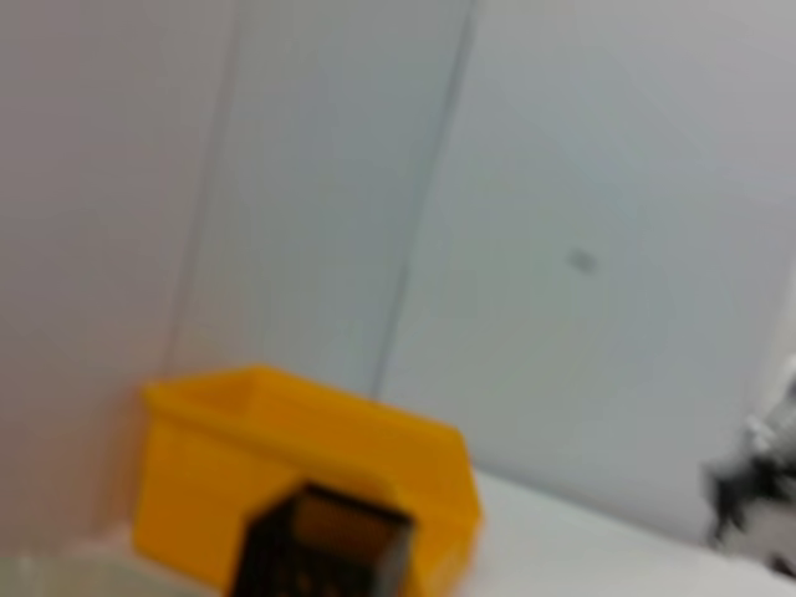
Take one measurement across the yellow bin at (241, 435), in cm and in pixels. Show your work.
Actual span ≈ 23.1 cm
Edges: (144, 475), (474, 486)
Span in the image = √((474 - 144)² + (486 - 475)²) = 330 px
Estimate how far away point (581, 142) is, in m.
0.829
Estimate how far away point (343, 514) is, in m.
0.425
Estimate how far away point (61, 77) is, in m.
0.400
